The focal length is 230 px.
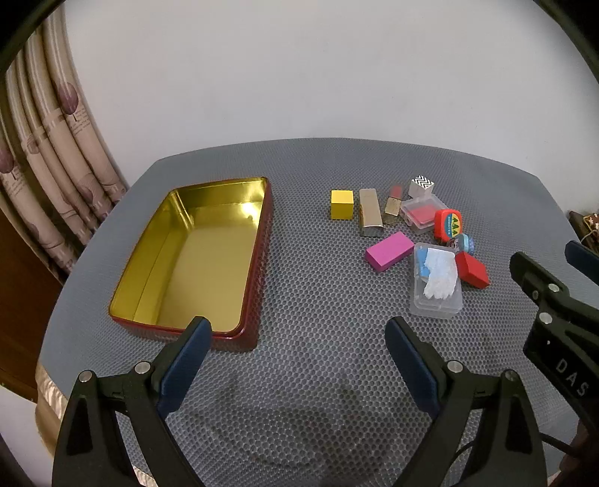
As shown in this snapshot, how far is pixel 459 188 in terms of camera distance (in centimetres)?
39.8

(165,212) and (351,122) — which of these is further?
(351,122)

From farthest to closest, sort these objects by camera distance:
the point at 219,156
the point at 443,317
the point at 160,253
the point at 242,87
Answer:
the point at 219,156 → the point at 242,87 → the point at 160,253 → the point at 443,317

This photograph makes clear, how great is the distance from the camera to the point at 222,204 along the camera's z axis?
0.424 metres

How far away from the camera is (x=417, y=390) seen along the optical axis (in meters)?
0.071

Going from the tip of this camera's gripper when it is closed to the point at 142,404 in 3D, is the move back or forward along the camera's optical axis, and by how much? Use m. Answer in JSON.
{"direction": "back", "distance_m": 0.081}

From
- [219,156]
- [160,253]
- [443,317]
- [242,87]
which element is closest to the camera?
[443,317]

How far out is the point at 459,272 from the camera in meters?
0.234

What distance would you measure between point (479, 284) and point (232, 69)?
643mm

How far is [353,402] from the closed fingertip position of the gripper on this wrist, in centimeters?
15.2

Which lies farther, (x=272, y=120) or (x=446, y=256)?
(x=272, y=120)

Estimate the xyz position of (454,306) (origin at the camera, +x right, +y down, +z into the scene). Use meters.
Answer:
(0.175, 0.060, 0.215)

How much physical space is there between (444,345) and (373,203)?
23.7 cm

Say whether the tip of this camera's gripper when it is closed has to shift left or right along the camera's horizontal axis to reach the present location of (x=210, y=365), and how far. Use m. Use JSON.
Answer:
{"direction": "left", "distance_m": 0.106}

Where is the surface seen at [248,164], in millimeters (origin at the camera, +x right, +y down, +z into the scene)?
(-124, -219, 539)

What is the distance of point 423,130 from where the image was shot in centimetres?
49.0

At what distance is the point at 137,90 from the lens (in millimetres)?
413

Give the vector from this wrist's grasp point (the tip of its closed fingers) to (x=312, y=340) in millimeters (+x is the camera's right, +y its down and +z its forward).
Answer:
(15, 66, 128)

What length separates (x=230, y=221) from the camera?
0.407 meters

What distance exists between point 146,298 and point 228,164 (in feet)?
1.306

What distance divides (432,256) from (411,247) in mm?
48

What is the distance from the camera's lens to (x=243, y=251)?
36.5cm

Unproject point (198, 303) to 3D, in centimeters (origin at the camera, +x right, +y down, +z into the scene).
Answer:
(-14.5, 7.2, 31.1)

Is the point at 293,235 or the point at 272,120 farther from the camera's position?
the point at 272,120

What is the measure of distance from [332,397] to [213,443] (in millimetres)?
147

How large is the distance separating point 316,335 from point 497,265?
1.030 ft

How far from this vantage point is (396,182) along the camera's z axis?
1.422 ft
